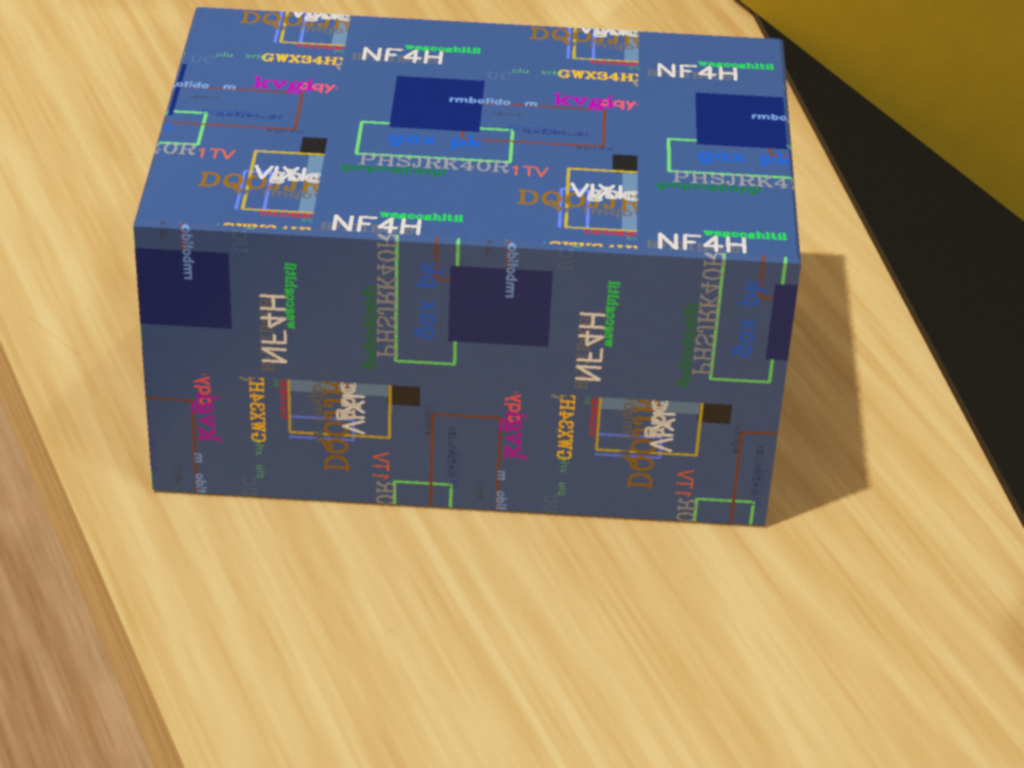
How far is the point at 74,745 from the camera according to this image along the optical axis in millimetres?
1390

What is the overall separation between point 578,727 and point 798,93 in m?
0.221

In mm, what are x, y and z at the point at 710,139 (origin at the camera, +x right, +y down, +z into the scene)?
(38, -47, 471)

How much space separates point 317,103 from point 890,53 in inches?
6.83

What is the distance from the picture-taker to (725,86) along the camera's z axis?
1.595 feet

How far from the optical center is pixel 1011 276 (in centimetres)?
54.7

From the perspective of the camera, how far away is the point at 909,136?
590mm

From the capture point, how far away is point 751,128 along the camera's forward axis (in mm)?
474

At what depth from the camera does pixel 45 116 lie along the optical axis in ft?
1.927

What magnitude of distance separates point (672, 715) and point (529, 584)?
42 millimetres

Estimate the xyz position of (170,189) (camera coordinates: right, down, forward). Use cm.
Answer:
(-6.3, -3.6, 45.1)

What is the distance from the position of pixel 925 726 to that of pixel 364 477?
0.388 ft

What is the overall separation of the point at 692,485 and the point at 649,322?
0.041 metres

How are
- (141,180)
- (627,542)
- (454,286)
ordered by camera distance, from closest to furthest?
(454,286)
(627,542)
(141,180)

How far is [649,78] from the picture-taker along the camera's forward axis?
1.599ft

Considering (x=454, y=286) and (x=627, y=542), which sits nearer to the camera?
(x=454, y=286)

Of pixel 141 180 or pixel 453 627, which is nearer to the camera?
pixel 453 627

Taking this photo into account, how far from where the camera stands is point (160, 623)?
0.455 meters

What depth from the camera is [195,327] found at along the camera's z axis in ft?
1.498

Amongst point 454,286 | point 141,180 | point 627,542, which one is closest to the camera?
point 454,286

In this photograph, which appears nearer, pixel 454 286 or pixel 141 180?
pixel 454 286

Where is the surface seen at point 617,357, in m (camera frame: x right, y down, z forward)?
(0.020, -0.005, 0.457)

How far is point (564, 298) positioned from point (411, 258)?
0.029 m
